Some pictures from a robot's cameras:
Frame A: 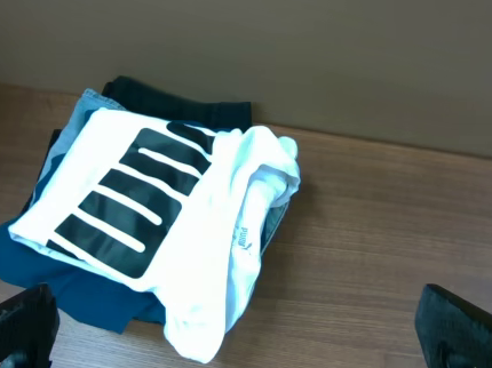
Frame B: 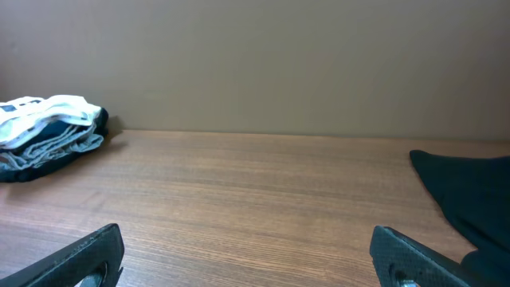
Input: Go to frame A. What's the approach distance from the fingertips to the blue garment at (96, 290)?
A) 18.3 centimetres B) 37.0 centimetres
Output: A
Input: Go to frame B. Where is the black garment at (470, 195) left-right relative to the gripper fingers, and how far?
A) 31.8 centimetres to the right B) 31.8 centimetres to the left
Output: A
